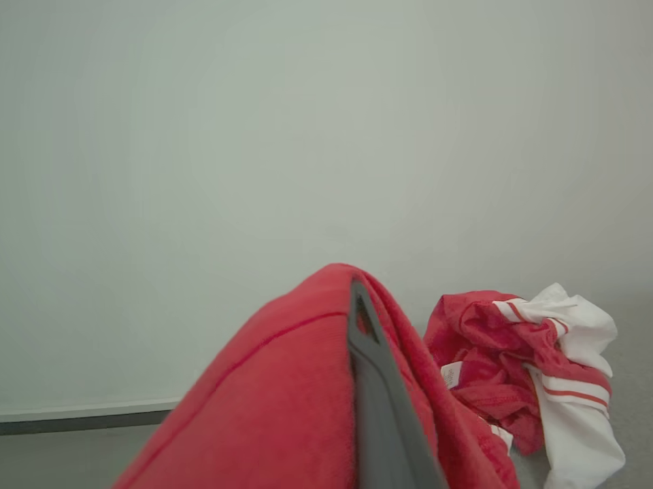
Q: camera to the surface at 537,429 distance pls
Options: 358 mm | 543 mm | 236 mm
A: 236 mm
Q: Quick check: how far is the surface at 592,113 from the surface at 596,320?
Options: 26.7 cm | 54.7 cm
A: 54.7 cm
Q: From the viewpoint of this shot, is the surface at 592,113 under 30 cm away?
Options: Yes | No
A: No
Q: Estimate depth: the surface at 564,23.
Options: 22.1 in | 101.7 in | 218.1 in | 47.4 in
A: 22.1 in
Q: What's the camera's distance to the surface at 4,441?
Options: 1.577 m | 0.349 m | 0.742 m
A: 0.742 m
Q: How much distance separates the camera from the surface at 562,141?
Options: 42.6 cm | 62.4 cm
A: 62.4 cm
